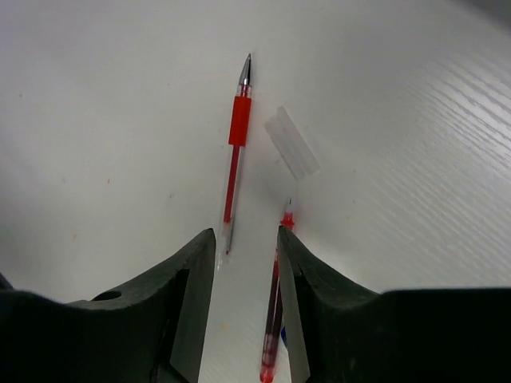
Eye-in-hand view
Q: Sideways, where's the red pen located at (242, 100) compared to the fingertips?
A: left 0.003 m
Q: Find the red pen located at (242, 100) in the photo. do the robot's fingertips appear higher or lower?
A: lower
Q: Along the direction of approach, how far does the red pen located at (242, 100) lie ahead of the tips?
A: 0.080 m
